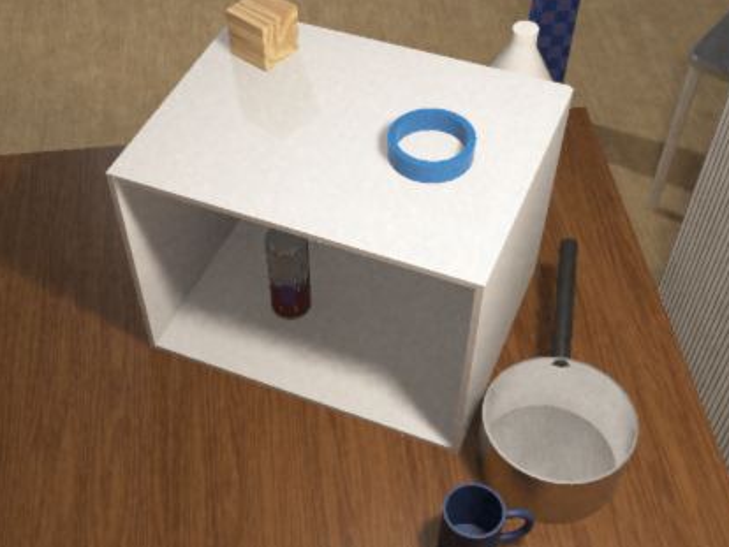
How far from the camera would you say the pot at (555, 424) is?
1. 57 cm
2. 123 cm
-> 2
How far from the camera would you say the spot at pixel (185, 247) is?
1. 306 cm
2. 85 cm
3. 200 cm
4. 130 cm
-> 4
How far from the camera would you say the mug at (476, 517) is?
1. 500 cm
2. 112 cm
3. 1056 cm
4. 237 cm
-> 2
